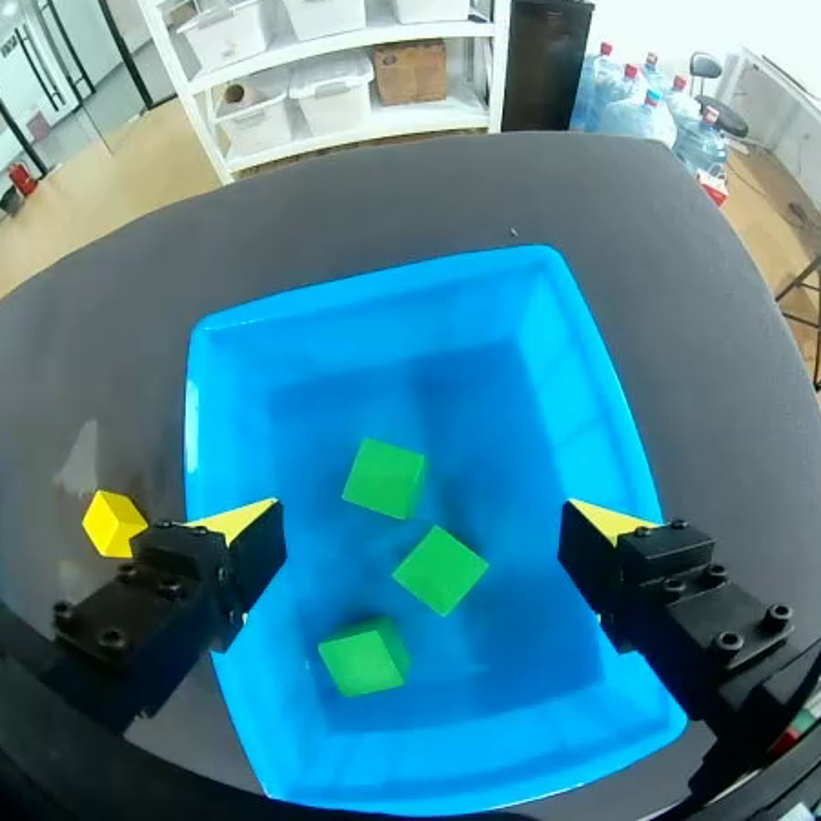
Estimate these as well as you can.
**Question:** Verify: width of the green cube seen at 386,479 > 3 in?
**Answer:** No.

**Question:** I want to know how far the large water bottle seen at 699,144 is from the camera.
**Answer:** 35.3 in.

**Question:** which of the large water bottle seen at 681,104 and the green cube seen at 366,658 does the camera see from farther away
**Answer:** The large water bottle.

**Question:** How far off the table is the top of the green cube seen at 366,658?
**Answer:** 1.5 in.

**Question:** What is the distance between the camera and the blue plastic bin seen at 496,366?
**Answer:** 8.2 in.

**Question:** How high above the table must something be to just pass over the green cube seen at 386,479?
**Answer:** 1.5 in.

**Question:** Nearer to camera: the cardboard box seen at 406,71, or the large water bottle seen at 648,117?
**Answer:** The large water bottle.

